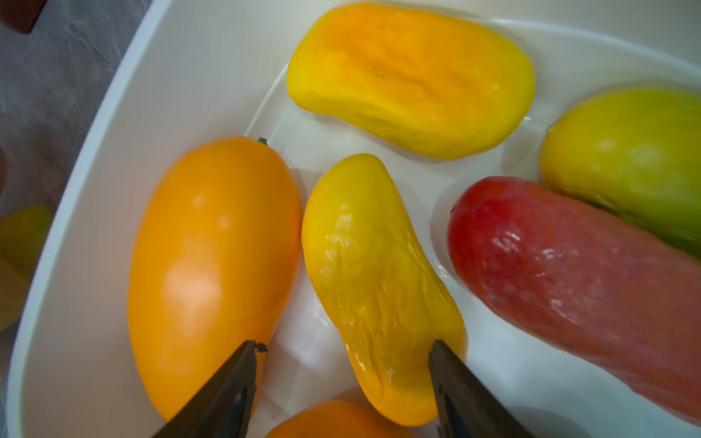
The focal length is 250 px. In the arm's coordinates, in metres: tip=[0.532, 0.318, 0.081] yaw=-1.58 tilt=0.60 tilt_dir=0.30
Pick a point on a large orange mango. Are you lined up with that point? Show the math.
Large orange mango: at (211, 265)
Spot straight below the gripper: (349, 342)
Error right in the image ≈ -0.060 m
Error up in the image ≈ 0.029 m
Image right, in the arm's axes = (cos(yaw), sin(yaw)) = (cos(-1.58), sin(-1.58)) = (-0.009, -1.000)
Image up, in the arm's axes = (-sin(yaw), cos(yaw)) = (1.000, -0.009)
Move = error right × image right + error up × image up = -0.060 × (-0.009, -1.000) + 0.029 × (1.000, -0.009) = (0.030, 0.060) m
Target = tip + move = (0.532, 0.318) + (0.030, 0.060) = (0.562, 0.378) m
Length of the move = √(0.030² + 0.060²) = 0.067 m
Lined up (within 0.02 m)? 0.067 ≥ 0.02, so no
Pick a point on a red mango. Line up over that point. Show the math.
Red mango: at (569, 285)
Spot straight below the gripper: (349, 342)
Error right in the image ≈ 0.085 m
Error up in the image ≈ 0.026 m
Image right, in the arm's axes = (cos(yaw), sin(yaw)) = (cos(-1.58), sin(-1.58)) = (-0.009, -1.000)
Image up, in the arm's axes = (-sin(yaw), cos(yaw)) = (1.000, -0.009)
Move = error right × image right + error up × image up = 0.085 × (-0.009, -1.000) + 0.026 × (1.000, -0.009) = (0.025, -0.085) m
Target = tip + move = (0.532, 0.318) + (0.025, -0.085) = (0.557, 0.233) m
Length of the move = √(0.025² + (-0.085)²) = 0.089 m
Lined up before the move (within 0.02 m)? 0.089 ≥ 0.02, so no
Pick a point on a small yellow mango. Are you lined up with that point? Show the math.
Small yellow mango: at (379, 287)
Spot straight below the gripper: (349, 342)
Error right in the image ≈ 0.014 m
Error up in the image ≈ 0.022 m
Image right, in the arm's axes = (cos(yaw), sin(yaw)) = (cos(-1.58), sin(-1.58)) = (-0.009, -1.000)
Image up, in the arm's axes = (-sin(yaw), cos(yaw)) = (1.000, -0.009)
Move = error right × image right + error up × image up = 0.014 × (-0.009, -1.000) + 0.022 × (1.000, -0.009) = (0.022, -0.014) m
Target = tip + move = (0.532, 0.318) + (0.022, -0.014) = (0.554, 0.304) m
Length of the move = √(0.022² + (-0.014)²) = 0.026 m
Lined up (within 0.02 m)? 0.026 ≥ 0.02, so no
